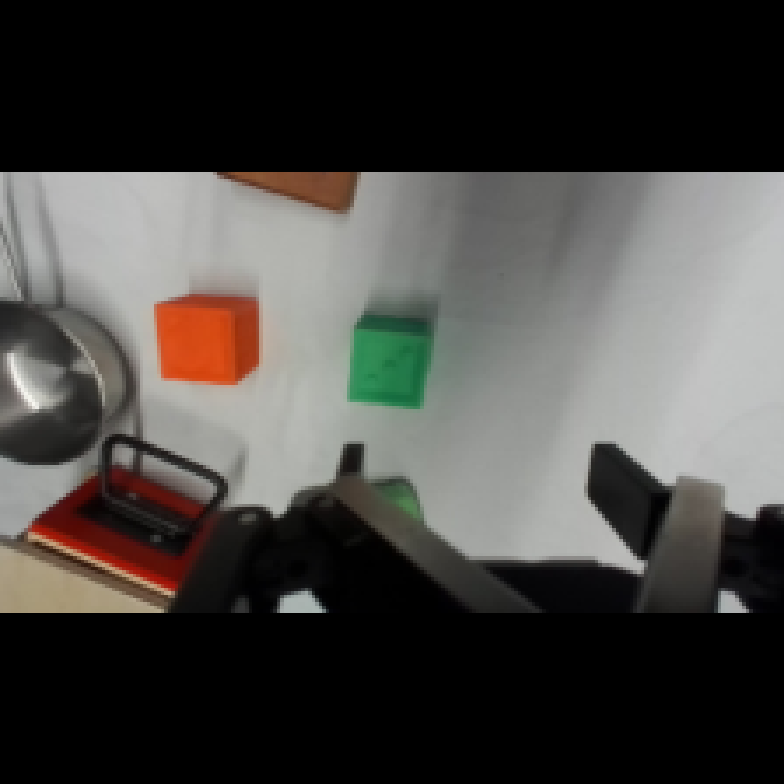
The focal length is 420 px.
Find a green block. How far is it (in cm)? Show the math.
Location: (390, 362)
Endpoints: (355, 357), (428, 366)
Apparent span = √((428 - 355)² + (366 - 357)²) = 74 px
Physical span ≈ 5.1 cm
Depth = focal length · physical span / apparent span = 420 · 5.1 / 74 = 28.9 cm
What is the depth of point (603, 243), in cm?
31.3
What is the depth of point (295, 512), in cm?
11.1
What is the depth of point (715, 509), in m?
0.098
